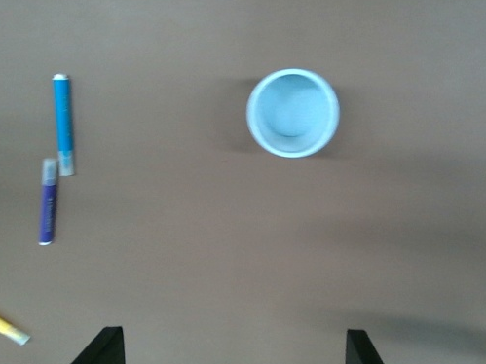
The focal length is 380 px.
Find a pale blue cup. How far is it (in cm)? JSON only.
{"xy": [293, 107], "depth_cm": 47.1}
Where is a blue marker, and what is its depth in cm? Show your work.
Position in the image: (59, 82)
Edge pixels: (60, 74), (66, 175)
Apparent size = √((66 - 60)² + (175 - 74)²) = 101 px
Actual size ≈ 13.3 cm
Depth = focal length × actual size / apparent size = 380 × 13.3 / 101 = 50.0 cm
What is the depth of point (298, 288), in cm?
56.4
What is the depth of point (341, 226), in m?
0.527
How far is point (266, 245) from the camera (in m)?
0.543
